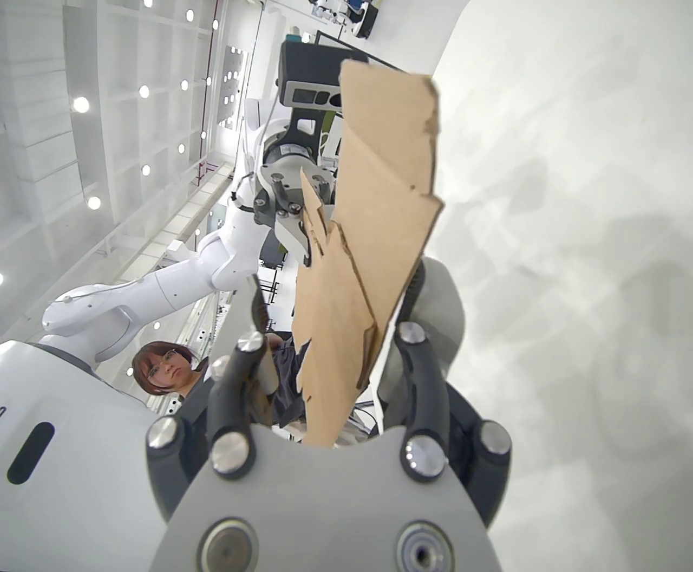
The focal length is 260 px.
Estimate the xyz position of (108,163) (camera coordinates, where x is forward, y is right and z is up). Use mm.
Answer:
(4117, -3924, 1815)

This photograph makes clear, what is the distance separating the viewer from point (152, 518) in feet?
0.950

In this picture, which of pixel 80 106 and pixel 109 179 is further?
pixel 109 179

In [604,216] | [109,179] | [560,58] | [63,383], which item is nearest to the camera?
[604,216]

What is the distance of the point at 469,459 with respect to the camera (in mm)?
62

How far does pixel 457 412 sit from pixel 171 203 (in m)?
7.089

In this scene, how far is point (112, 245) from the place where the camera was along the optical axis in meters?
4.575

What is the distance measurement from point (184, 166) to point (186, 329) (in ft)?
12.877

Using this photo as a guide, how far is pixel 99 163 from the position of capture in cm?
402.6

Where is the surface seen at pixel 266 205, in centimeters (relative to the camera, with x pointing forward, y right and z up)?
(21.5, -6.1, 5.5)

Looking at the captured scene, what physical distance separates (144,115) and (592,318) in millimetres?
6515

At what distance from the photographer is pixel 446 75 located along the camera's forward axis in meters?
0.430

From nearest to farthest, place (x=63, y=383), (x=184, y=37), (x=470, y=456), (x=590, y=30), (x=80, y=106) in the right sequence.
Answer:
(x=470, y=456) < (x=590, y=30) < (x=63, y=383) < (x=80, y=106) < (x=184, y=37)

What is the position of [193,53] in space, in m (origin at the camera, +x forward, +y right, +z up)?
(5.190, -3.148, 4.665)

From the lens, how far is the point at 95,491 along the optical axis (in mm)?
270

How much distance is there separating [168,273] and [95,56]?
539.2 centimetres

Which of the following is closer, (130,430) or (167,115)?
(130,430)

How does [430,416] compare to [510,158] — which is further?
[510,158]

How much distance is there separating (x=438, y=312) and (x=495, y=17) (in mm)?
494

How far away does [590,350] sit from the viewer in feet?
0.542

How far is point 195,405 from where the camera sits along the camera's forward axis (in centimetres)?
7.1

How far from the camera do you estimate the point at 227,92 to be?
6.026 metres

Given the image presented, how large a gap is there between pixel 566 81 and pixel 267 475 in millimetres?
359
